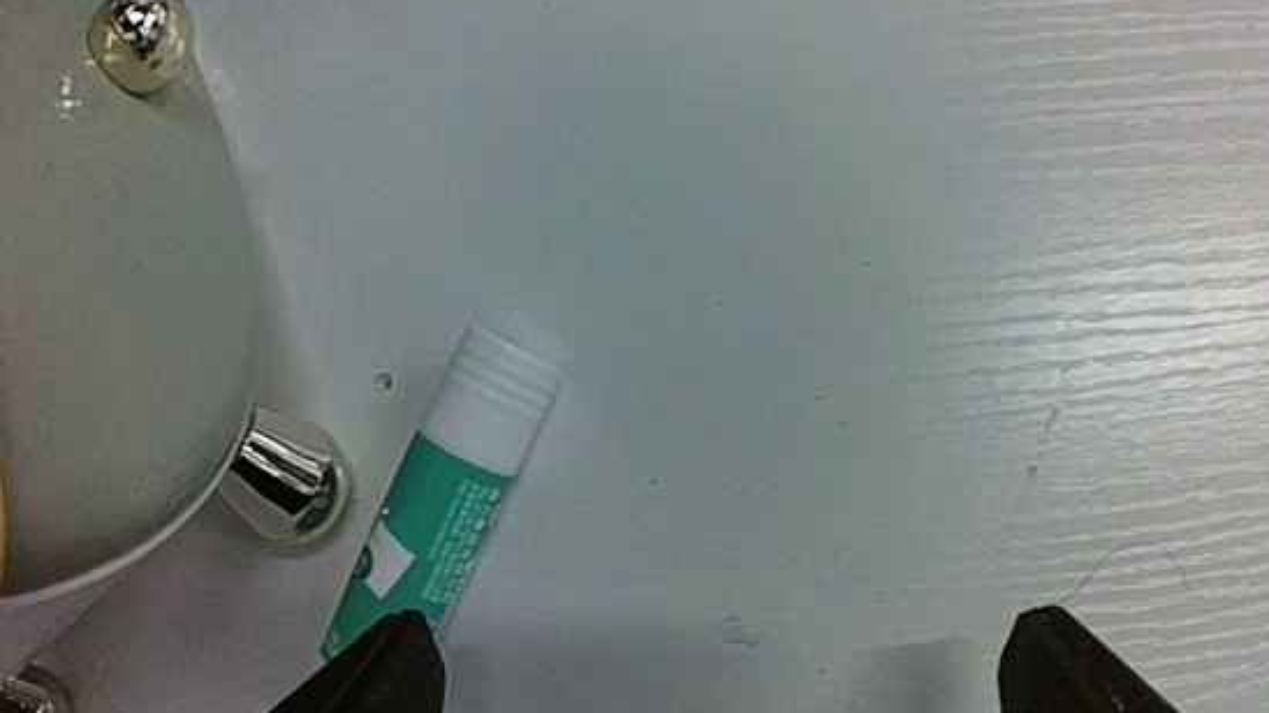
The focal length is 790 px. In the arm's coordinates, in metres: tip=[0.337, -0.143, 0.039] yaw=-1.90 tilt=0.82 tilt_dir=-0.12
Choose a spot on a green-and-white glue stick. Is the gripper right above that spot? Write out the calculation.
Green-and-white glue stick: at (448, 510)
Where the gripper would land: (761, 637)
Error right in the image ~ -0.050 m
Error up in the image ~ 0.021 m
Image right, in the arm's axes = (cos(yaw), sin(yaw)) = (cos(-1.90), sin(-1.90)) = (-0.323, -0.946)
Image up, in the arm's axes = (-sin(yaw), cos(yaw)) = (0.946, -0.323)
Move = error right * image right + error up * image up = -0.050 * (-0.323, -0.946) + 0.021 * (0.946, -0.323) = (0.036, 0.041) m
New position = tip + move = (0.337, -0.143) + (0.036, 0.041) = (0.373, -0.102) m
Length of the move = sqrt(0.036**2 + 0.041**2) = 0.055 m
Lined up (within 0.02 m)? 0.055 >= 0.02, so no
